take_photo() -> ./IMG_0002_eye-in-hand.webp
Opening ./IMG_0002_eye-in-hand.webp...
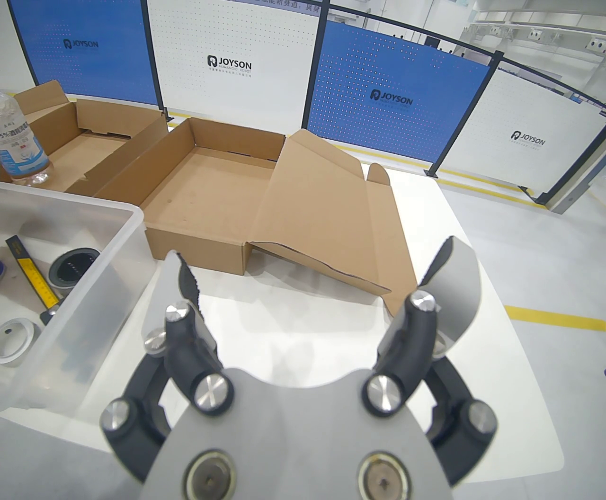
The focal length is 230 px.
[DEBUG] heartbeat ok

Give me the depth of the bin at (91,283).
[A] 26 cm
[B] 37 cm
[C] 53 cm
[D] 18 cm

[D]

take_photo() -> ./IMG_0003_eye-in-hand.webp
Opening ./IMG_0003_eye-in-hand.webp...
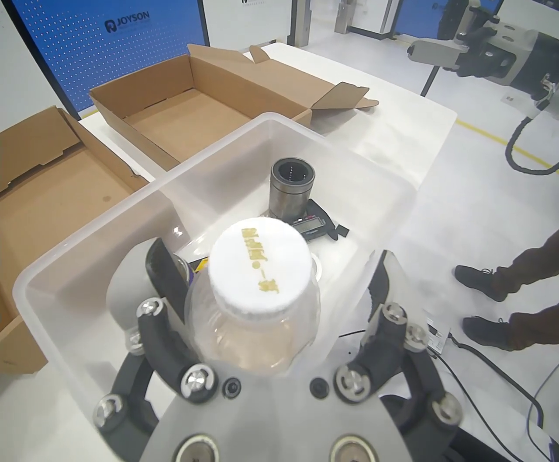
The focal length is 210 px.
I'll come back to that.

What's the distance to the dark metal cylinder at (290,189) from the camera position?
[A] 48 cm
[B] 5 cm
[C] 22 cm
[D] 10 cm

[C]

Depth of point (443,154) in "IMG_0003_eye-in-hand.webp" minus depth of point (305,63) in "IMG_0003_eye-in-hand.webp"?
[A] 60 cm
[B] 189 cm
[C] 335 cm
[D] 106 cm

[D]

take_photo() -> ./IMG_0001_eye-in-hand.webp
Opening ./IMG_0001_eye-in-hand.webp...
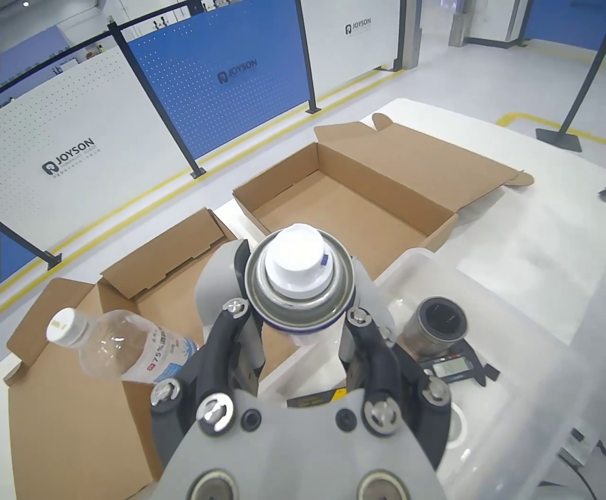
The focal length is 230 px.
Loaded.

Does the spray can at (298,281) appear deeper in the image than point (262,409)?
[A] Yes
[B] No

[A]

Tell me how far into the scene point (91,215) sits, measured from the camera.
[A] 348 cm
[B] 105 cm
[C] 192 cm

[C]

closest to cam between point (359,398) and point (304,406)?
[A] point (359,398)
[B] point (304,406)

[A]

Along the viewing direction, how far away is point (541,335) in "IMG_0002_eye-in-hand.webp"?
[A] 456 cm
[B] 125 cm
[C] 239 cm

[B]

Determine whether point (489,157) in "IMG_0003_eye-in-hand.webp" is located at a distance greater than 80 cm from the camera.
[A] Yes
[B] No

[A]

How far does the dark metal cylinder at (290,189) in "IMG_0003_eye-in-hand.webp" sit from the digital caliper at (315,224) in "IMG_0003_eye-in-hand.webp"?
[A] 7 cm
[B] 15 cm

[A]

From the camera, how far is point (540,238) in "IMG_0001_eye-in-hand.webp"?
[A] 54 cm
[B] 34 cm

[B]

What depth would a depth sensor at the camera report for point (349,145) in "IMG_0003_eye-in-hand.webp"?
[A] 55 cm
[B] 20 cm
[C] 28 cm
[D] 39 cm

[D]

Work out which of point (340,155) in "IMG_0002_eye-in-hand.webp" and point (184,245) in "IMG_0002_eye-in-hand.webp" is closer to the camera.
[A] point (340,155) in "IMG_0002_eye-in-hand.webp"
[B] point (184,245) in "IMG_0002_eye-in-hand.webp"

[B]

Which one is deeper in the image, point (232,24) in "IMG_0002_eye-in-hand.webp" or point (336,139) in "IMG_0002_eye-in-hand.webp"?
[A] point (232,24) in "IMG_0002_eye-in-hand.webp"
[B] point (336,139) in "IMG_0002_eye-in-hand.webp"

[B]

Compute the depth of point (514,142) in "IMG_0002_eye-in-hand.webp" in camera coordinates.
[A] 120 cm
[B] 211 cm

[B]

